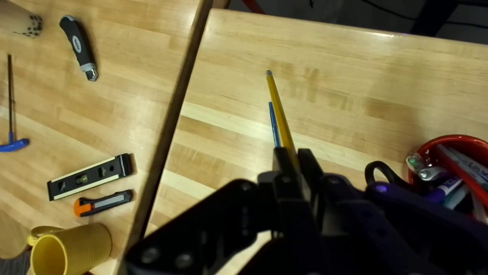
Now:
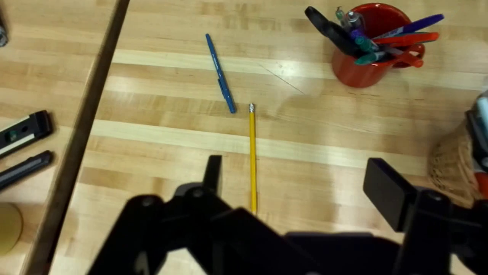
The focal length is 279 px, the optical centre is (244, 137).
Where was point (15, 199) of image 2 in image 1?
[107, 223]
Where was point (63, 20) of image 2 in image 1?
[141, 62]
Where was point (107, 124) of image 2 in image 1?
[173, 176]
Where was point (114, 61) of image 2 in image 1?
[182, 113]
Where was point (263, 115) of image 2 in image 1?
hidden
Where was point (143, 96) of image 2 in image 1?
[204, 156]
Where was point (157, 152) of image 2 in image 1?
hidden
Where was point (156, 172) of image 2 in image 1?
hidden
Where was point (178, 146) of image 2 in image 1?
hidden
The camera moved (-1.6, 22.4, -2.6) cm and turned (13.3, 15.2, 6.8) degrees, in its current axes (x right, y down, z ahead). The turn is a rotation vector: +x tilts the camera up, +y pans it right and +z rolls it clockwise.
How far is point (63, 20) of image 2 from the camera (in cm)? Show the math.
Same point in image 1: (141, 62)
Lens distortion: small
With the camera's turn undone = (141, 62) rotated by (-13.3, -15.2, -6.8) degrees = (45, 141)
Parallax in y = 141 - 20 = 121 px
Pixels from centre = 141 - 137 = 4 px
Depth = (focal length * move down - pixels from centre * move ahead) / parallax = (279 * 22.4 - 4 * (-2.6)) / 121 = (6249.6 - (-10.4)) / 121 = 6260 / 121 = 51.7 cm
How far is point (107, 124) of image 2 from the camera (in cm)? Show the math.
Same point in image 1: (173, 176)
Lens distortion: small
With the camera's turn undone = (173, 176) rotated by (-13.3, -15.2, -6.8) degrees = (88, 270)
Parallax in y = 270 - 124 = 146 px
Pixels from centre = 270 - 137 = 133 px
Depth = (focal length * move down - pixels from centre * move ahead) / parallax = (279 * 22.4 - 133 * (-2.6)) / 146 = (6249.6 - (-345.8)) / 146 = 6595.4 / 146 = 45.2 cm
